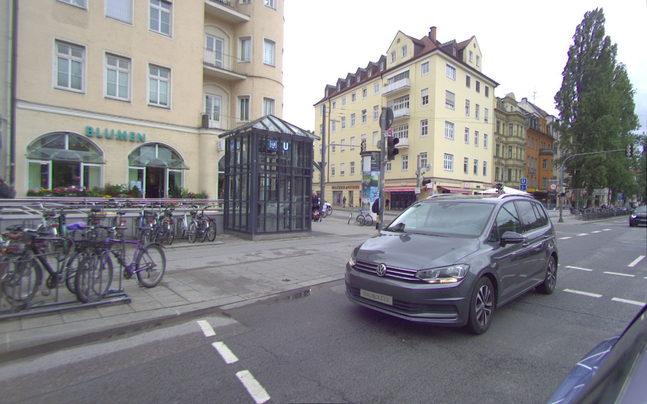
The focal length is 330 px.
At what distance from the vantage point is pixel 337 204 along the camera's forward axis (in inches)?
2149

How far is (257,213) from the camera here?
35.2 feet

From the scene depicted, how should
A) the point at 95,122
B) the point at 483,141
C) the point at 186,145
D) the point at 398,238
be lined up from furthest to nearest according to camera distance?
the point at 483,141, the point at 186,145, the point at 95,122, the point at 398,238

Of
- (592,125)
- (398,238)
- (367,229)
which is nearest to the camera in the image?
(398,238)

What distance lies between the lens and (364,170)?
19263 mm

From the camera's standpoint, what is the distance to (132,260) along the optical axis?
23.5 feet

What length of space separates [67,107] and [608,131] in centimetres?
6438

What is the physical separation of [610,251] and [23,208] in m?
18.5

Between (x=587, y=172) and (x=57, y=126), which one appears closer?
(x=57, y=126)

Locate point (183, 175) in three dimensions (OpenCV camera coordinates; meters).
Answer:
(-7.92, -1.27, 19.47)

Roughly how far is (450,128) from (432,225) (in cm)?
3708

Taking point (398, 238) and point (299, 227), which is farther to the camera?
point (299, 227)

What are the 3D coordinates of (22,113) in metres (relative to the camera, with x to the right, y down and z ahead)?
(-13.13, -3.62, 14.81)

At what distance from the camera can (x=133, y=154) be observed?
18.0 m

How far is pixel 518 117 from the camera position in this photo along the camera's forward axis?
4980 centimetres

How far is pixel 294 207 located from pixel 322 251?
3077 mm

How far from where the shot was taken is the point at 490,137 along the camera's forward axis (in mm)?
46469

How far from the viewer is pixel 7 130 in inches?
569

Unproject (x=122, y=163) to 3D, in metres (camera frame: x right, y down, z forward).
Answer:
(-10.18, -1.76, 17.36)

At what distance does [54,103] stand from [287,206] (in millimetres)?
12200

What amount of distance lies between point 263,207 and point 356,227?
6312 mm

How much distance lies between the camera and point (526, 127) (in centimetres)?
5214

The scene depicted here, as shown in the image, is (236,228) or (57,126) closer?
(236,228)
